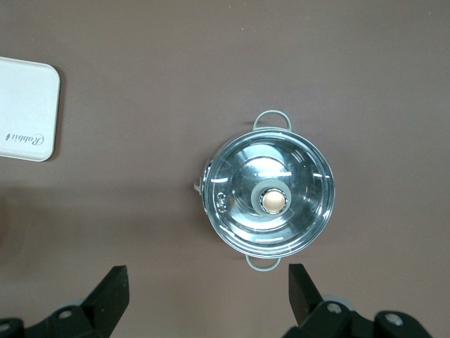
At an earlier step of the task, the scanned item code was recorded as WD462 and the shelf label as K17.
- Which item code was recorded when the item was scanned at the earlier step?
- The recorded item code was WD462.
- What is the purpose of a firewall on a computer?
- A firewall monitors network traffic and blocks connections that are not permitted by its rules.
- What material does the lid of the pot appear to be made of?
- Clear glass
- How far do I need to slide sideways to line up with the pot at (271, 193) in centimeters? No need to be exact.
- The arm's lateral step to align the jaws with the pot at (271, 193) is 9 cm right.
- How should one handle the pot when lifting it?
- It should be held steadily by its side handles and kept level so that the lid does not slide off.
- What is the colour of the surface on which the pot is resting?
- The surface is greyish brown.
